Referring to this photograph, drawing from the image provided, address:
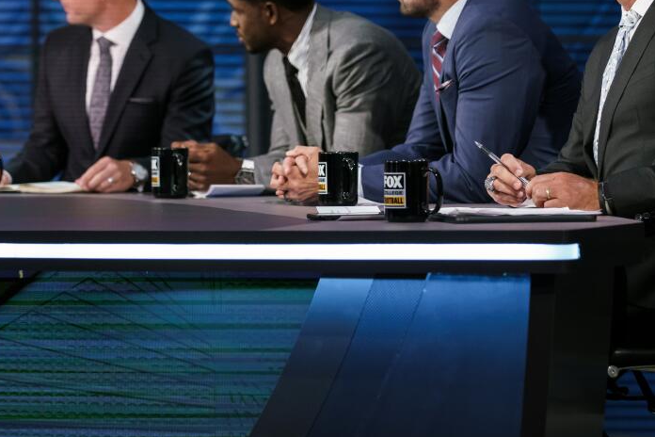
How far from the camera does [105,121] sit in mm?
8355

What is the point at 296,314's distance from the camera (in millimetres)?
4293

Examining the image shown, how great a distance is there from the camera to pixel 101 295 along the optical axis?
4.35 meters

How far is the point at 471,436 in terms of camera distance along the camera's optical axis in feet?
13.5

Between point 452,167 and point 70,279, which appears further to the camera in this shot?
point 452,167

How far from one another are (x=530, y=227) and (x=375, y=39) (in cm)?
366

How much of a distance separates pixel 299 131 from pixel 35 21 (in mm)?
2741

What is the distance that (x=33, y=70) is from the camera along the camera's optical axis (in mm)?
10609

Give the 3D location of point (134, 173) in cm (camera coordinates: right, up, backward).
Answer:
(-55, 13, -730)

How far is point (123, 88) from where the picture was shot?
8.34 m

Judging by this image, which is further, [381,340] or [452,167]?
[452,167]

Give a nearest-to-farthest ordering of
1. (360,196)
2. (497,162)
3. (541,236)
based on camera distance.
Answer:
(541,236) < (497,162) < (360,196)

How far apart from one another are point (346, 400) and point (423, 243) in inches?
16.2

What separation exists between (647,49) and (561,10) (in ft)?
15.0

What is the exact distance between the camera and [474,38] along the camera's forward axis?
242 inches

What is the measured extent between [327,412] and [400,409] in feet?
0.43

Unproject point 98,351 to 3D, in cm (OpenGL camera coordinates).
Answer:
(-39, -23, -443)

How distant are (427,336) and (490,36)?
206cm

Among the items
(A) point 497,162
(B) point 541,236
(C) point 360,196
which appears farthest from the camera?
(C) point 360,196

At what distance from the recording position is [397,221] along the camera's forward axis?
4.37 metres

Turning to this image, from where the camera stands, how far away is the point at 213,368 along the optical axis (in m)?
4.38

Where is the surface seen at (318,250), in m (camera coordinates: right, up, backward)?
(-0.01, -0.05, -4.02)

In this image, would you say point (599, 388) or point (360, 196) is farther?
point (360, 196)
